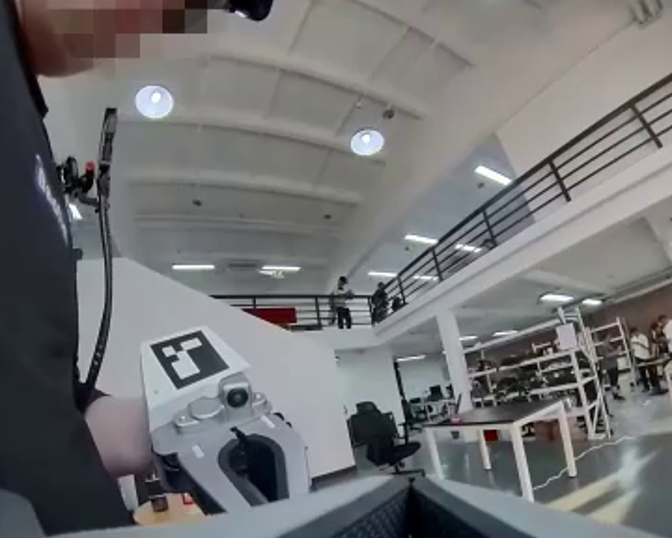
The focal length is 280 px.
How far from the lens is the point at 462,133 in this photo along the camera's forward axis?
4346 mm

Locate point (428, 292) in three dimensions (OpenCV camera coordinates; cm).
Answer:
(155.2, 36.8, 463.4)

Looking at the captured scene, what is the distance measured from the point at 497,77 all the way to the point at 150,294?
19.288 feet

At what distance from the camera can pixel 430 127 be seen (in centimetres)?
503.0

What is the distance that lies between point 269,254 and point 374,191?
3600 mm

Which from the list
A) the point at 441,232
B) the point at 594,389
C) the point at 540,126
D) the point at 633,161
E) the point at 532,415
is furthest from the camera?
the point at 441,232

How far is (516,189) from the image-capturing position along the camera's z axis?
3.559 meters

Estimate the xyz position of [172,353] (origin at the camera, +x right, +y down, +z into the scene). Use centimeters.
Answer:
(-14.5, 6.7, 23.5)

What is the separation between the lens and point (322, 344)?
4.508 meters

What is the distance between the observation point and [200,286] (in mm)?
8473

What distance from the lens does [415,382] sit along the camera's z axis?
6.763m

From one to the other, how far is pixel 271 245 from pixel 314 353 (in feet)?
14.894

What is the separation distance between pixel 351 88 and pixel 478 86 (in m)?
2.053

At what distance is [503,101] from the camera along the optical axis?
3632mm

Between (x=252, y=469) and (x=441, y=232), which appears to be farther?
(x=441, y=232)

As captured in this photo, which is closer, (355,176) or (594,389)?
(594,389)

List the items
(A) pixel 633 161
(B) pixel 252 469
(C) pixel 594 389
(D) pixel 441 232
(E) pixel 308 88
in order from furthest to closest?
1. (D) pixel 441 232
2. (E) pixel 308 88
3. (C) pixel 594 389
4. (A) pixel 633 161
5. (B) pixel 252 469

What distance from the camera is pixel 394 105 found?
4.906m

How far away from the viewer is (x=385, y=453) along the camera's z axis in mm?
2629

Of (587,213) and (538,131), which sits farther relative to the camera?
(538,131)

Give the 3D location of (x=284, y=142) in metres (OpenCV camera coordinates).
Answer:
(-1.063, -2.488, 5.735)

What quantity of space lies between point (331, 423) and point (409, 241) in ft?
17.574

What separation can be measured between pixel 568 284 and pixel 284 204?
634.9cm
